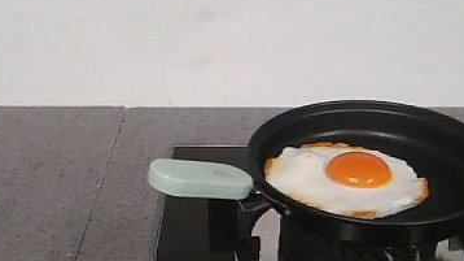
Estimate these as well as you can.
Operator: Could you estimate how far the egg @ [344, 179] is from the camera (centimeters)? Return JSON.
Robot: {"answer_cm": 42.5}
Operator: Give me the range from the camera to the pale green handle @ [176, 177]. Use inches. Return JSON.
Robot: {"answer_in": 14.0}
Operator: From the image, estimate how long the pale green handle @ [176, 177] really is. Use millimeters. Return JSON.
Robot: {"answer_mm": 61}
